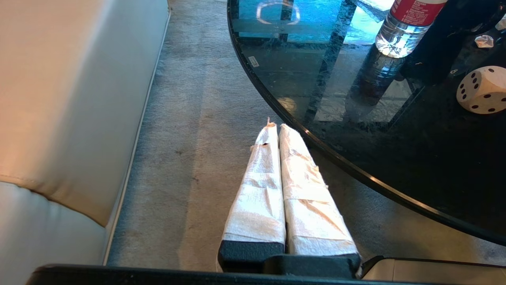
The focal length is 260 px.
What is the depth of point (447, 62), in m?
0.43
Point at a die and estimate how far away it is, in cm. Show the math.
Pixel: (482, 86)
Endpoints: (481, 67), (481, 113)
Span in pixels = 113 − 67 = 46 px
Physical span ≈ 6.4 cm
Depth = focal length × physical span ÷ span in pixels = 260 × 6.4 ÷ 46 = 36.2 cm
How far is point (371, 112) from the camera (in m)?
0.36
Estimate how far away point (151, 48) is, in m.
0.72
